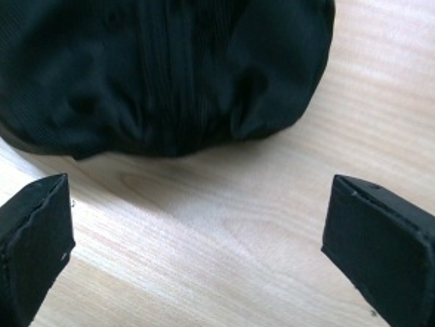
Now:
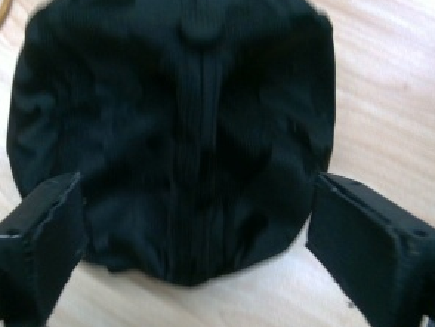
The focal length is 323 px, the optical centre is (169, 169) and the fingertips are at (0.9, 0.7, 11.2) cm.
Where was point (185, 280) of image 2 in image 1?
[171, 148]
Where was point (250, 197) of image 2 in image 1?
[244, 41]
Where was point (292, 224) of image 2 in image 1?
[297, 86]
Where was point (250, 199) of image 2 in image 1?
[244, 43]
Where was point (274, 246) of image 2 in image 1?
[278, 110]
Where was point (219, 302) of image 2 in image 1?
[223, 208]
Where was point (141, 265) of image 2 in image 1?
[113, 136]
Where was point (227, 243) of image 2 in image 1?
[219, 92]
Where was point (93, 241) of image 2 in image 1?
[52, 115]
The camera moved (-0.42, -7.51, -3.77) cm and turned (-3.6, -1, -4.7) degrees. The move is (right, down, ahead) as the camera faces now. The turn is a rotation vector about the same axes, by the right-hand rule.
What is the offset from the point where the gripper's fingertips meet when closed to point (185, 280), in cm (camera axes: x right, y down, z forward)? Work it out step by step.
Match in image 1: (171, 148)
Lens distortion: small
Corrected for the turn = (171, 148) rotated by (3.6, 1, 4.7) degrees = (179, 128)
Parallax in y = 128 - 280 = -152 px
Pixels from centre = 128 - 169 = -41 px
Depth = (focal length * move down - pixels from centre * move ahead) / parallax = (323 * (-7.51) - (-41) * (-3.77)) / (-152) = (-2425.73 - 154.57) / (-152) = -2580.3 / (-152) = 17.0 cm
Right of the camera = (x - centre x) * depth / focal length = (185 - 169) * 17.0 / 323 = 0.8 cm
Down from the camera = (y - centre y) * depth / focal length = (280 - 169) * 17.0 / 323 = 5.8 cm
From the fingertips = (right, down, depth) - fingertips = (0.8, 5.8, 17.0) - (0.9, 0.7, 11.2) = (-0.1, 5.1, 5.8) cm
If I closed now, would that point be between the fingertips? no
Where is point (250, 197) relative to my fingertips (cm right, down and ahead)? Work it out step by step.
Match in image 1: (244, 41)
Lens distortion: small
Corrected for the turn = (244, 41) rotated by (3.6, 1, 4.7) degrees = (264, 23)
Parallax in y = 23 - 197 = -174 px
Pixels from centre = 23 - 169 = -146 px
Depth = (focal length * move down - pixels from centre * move ahead) / parallax = (323 * (-7.51) - (-146) * (-3.77)) / (-174) = (-2425.73 - 550.42) / (-174) = -2976.15 / (-174) = 17.1 cm
Right of the camera = (x - centre x) * depth / focal length = (250 - 169) * 17.1 / 323 = 4.3 cm
Down from the camera = (y - centre y) * depth / focal length = (197 - 169) * 17.1 / 323 = 1.5 cm
From the fingertips = (right, down, depth) - fingertips = (4.3, 1.5, 17.1) - (0.9, 0.7, 11.2) = (3.4, 0.8, 5.9) cm
If I closed now, would that point be between the fingertips? no
